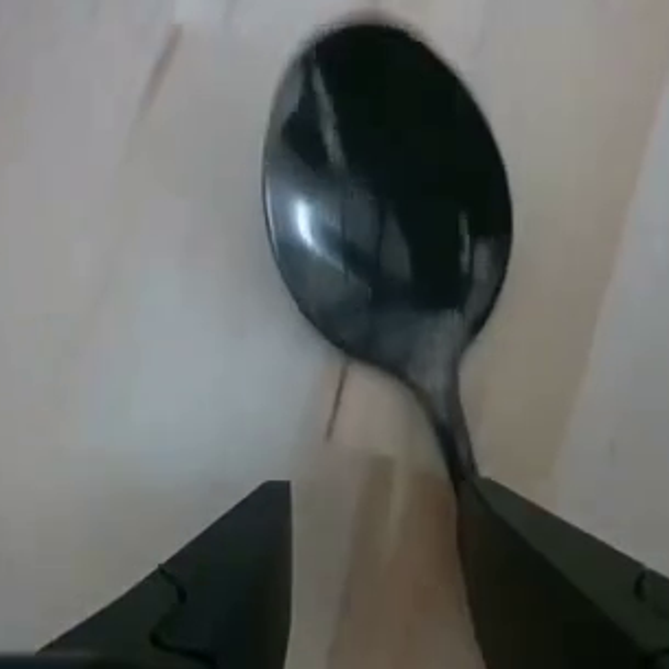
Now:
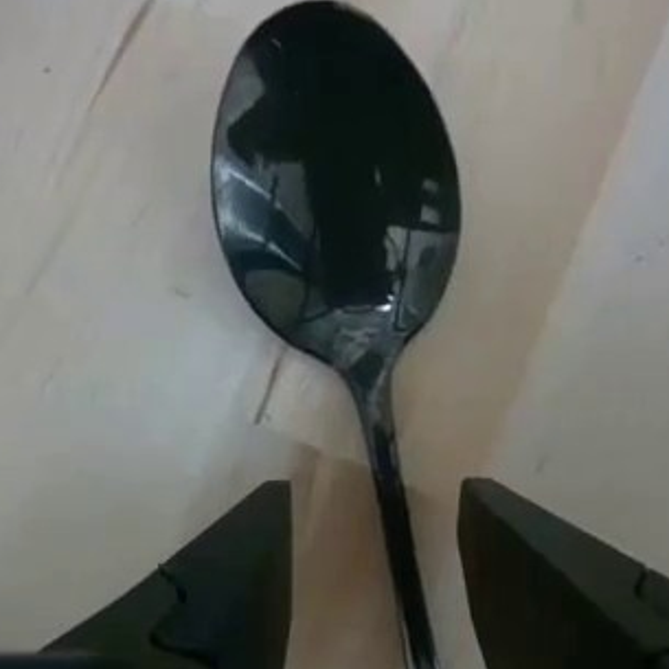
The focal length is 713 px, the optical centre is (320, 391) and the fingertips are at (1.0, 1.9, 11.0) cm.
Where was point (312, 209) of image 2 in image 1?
[366, 218]
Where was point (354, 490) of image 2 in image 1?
[431, 496]
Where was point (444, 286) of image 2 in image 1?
[500, 282]
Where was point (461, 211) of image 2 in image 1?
[512, 209]
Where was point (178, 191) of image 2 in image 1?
[229, 214]
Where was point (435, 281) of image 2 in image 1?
[491, 278]
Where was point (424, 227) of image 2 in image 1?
[477, 228]
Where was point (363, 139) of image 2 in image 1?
[414, 149]
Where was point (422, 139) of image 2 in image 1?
[472, 140]
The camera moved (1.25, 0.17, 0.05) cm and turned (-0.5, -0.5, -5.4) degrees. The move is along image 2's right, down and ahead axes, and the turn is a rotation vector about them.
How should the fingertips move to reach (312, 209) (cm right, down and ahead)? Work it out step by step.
Match in image 1: (366, 218)
Lens distortion: small
With the camera's turn undone = (366, 218) rotated by (0.5, 0.5, 5.4) degrees = (389, 217)
Disparity in x = 389 − 312 = 77 px
Pixels from centre = 389 − 320 = 69 px
Depth = (focal length × move right − pixels from centre × move ahead) ÷ disparity = (713 × 1.25 − 69 × 0.05) ÷ 77 = (891.25 − 3.45) ÷ 77 = 887.8 ÷ 77 = 11.5 cm
Right of the camera = (x − centre x) × depth ÷ focal length = (312 − 320) × 11.5 ÷ 713 = -0.1 cm
Down from the camera = (y − centre y) × depth ÷ focal length = (209 − 391) × 11.5 ÷ 713 = -2.9 cm
Offset = (right, down, depth) − fingertips = (-0.1, -2.9, 11.5) − (1.0, 1.9, 11.0) = (-1.1, -4.8, 0.5) cm
Between the fingers? no
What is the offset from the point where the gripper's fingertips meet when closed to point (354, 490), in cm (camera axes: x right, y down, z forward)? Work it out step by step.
Match in image 1: (431, 496)
Lens distortion: small
With the camera's turn undone = (431, 496) rotated by (0.5, 0.5, 5.4) degrees = (427, 500)
Disparity in x = 427 − 354 = 73 px
Pixels from centre = 427 − 320 = 107 px
Depth = (focal length × move right − pixels from centre × move ahead) ÷ disparity = (713 × 1.25 − 107 × 0.05) ÷ 73 = (891.25 − 5.35) ÷ 73 = 885.9 ÷ 73 = 12.1 cm
Right of the camera = (x − centre x) × depth ÷ focal length = (354 − 320) × 12.1 ÷ 713 = 0.6 cm
Down from the camera = (y − centre y) × depth ÷ focal length = (490 − 391) × 12.1 ÷ 713 = 1.7 cm
Offset = (right, down, depth) − fingertips = (0.6, 1.7, 12.1) − (1.0, 1.9, 11.0) = (-0.4, -0.2, 1.1) cm
Between the fingers? maybe
